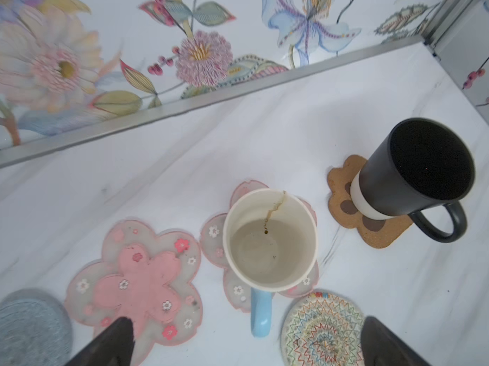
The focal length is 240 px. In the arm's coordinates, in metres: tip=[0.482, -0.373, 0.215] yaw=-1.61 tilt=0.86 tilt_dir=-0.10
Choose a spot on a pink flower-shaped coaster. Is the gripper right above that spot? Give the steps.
Pink flower-shaped coaster: at (138, 286)
Going straight down, the gripper lands at: (234, 312)
Gap right in the image ≈ -0.113 m
Gap up in the image ≈ 0.029 m
Image right, in the arm's axes = (cos(yaw), sin(yaw)) = (cos(-1.61), sin(-1.61)) = (-0.039, -0.999)
Image up, in the arm's axes = (-sin(yaw), cos(yaw)) = (0.999, -0.039)
Move = gap right × image right + gap up × image up = -0.113 × (-0.039, -0.999) + 0.029 × (0.999, -0.039) = (0.033, 0.112) m
Goal = tip + move = (0.482, -0.373) + (0.033, 0.112) = (0.515, -0.261) m
Length of the move = √(0.033² + 0.112²) = 0.117 m
Lined up (within 0.02 m)? 0.117 ≥ 0.02, so no
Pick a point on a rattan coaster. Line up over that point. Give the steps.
Rattan coaster: at (378, 233)
Going straight down, the gripper lands at: (234, 312)
Gap right in the image ≈ 0.191 m
Gap up in the image ≈ 0.088 m
Image right, in the arm's axes = (cos(yaw), sin(yaw)) = (cos(-1.61), sin(-1.61)) = (-0.039, -0.999)
Image up, in the arm's axes = (-sin(yaw), cos(yaw)) = (0.999, -0.039)
Move = gap right × image right + gap up × image up = 0.191 × (-0.039, -0.999) + 0.088 × (0.999, -0.039) = (0.080, -0.194) m
Goal = tip + move = (0.482, -0.373) + (0.080, -0.194) = (0.562, -0.567) m
Length of the move = √(0.080² + (-0.194)²) = 0.210 m
Lined up before moving (within 0.02 m)? 0.210 ≥ 0.02, so no
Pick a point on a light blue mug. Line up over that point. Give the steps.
Light blue mug: at (270, 236)
Going straight down, the gripper lands at: (234, 312)
Gap right in the image ≈ 0.043 m
Gap up in the image ≈ 0.082 m
Image right, in the arm's axes = (cos(yaw), sin(yaw)) = (cos(-1.61), sin(-1.61)) = (-0.039, -0.999)
Image up, in the arm's axes = (-sin(yaw), cos(yaw)) = (0.999, -0.039)
Move = gap right × image right + gap up × image up = 0.043 × (-0.039, -0.999) + 0.082 × (0.999, -0.039) = (0.080, -0.046) m
Goal = tip + move = (0.482, -0.373) + (0.080, -0.046) = (0.562, -0.419) m
Length of the move = √(0.080² + (-0.046)²) = 0.092 m
Lined up before moving (within 0.02 m)? 0.092 ≥ 0.02, so no
